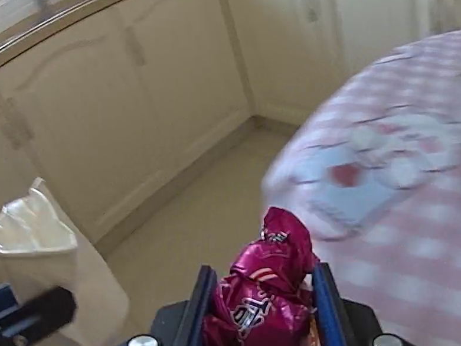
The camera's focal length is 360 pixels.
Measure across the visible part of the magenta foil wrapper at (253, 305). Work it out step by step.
Physical size ≈ 3.0 cm
Edges: (212, 303), (312, 309)
Size in pixels = √((312 − 212)² + (309 − 303)²) = 100 px
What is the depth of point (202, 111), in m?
1.348
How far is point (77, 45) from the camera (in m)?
0.895
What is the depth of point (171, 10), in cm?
109.2
